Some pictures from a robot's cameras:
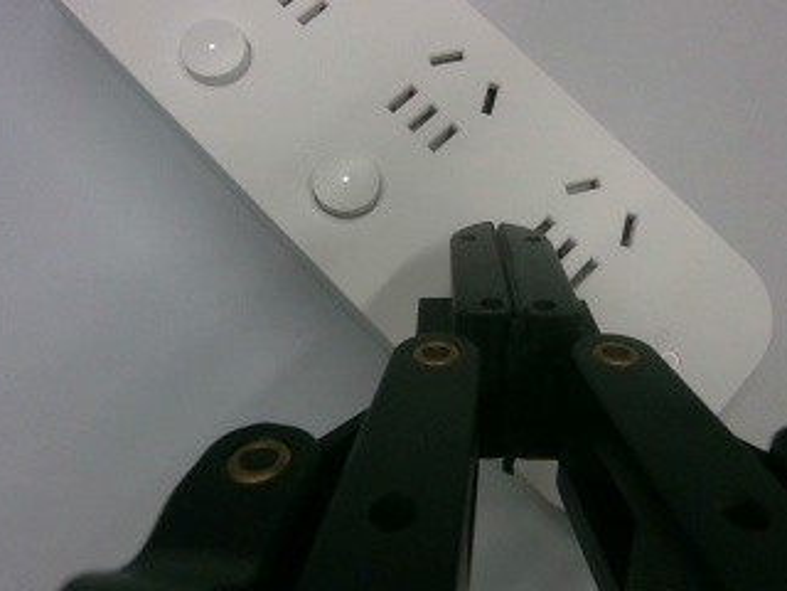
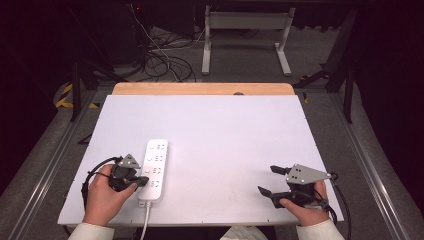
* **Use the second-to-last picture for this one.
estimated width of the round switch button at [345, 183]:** 1.4 cm.
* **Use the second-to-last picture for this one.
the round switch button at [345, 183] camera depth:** 11.2 cm.
